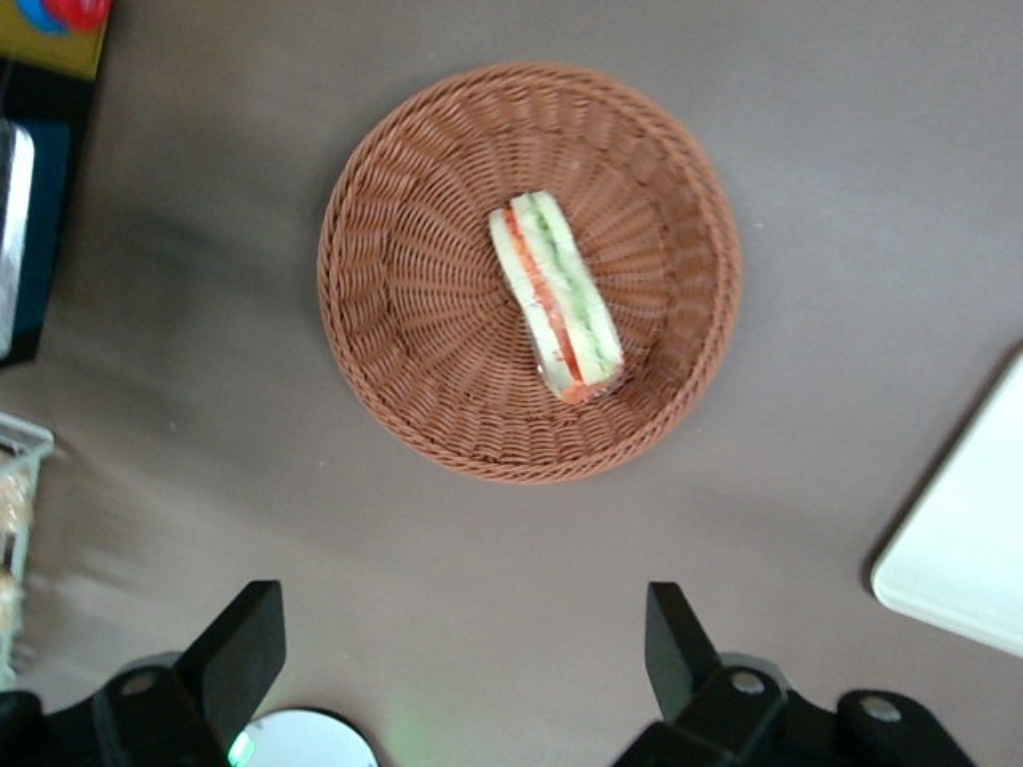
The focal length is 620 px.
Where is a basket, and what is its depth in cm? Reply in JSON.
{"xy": [384, 344], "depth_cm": 48.3}
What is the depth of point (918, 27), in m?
0.411
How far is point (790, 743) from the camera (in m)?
0.098
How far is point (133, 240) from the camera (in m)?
0.494
